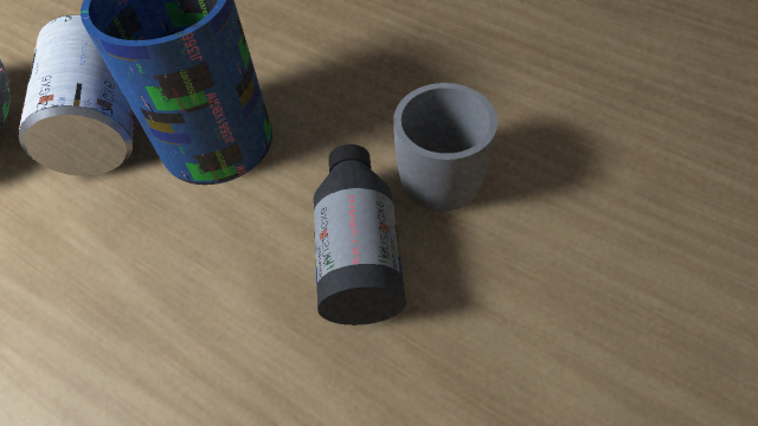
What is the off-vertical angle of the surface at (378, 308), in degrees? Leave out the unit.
0
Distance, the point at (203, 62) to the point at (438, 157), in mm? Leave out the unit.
157
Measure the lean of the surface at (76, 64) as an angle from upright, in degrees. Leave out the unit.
71
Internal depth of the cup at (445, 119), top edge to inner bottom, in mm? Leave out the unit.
60
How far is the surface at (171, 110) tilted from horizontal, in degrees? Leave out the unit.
90
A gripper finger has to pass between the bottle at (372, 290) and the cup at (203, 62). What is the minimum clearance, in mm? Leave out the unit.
62
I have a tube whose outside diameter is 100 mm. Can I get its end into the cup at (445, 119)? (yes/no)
no
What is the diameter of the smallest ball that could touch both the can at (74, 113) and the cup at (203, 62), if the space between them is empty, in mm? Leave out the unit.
10
